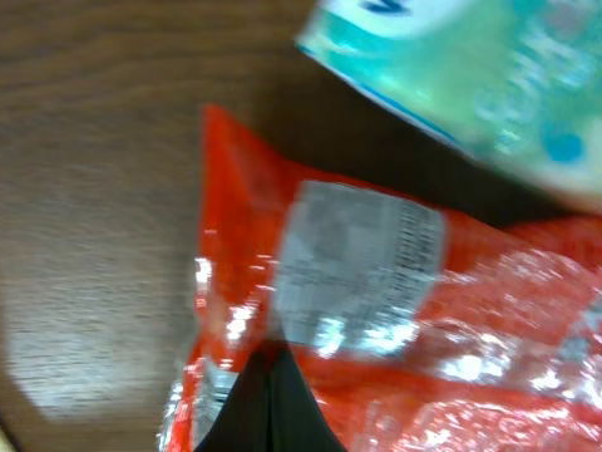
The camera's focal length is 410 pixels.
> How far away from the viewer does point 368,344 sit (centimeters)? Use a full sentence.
Relative to the camera, point 368,344 sits at a depth of 9.7 centimeters.
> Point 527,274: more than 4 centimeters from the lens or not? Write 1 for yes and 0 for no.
1
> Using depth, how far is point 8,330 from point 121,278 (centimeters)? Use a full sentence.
From point 8,330 to point 121,278 it is 5.1 centimeters.
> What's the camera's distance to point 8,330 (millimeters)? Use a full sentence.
From the viewpoint of this photo, point 8,330 is 138 millimeters away.
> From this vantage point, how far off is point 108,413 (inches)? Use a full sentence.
In camera coordinates, point 108,413 has a depth of 5.7 inches.
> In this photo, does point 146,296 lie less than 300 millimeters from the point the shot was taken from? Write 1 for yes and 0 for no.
1
